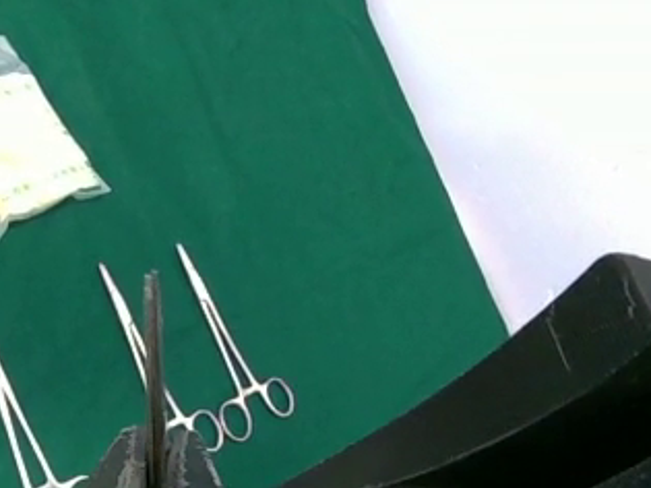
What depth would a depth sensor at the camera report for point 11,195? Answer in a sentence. The depth of point 11,195 is 463 millimeters.
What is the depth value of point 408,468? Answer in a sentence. Seen from the camera, point 408,468 lies at a depth of 151 millimeters.
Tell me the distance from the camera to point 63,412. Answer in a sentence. In this image, the depth of point 63,412 is roughly 451 millimeters.
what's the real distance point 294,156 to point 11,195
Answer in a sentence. A string stretched from point 294,156 to point 11,195 would measure 266 millimeters.
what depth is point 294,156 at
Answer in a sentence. The estimated depth of point 294,156 from the camera is 673 millimeters.
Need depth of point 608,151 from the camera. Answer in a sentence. Point 608,151 lies at roughly 748 millimeters from the camera.
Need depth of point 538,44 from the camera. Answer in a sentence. Measured from the camera, point 538,44 is 768 millimeters away.
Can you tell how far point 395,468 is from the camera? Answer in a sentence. The depth at point 395,468 is 153 millimeters.
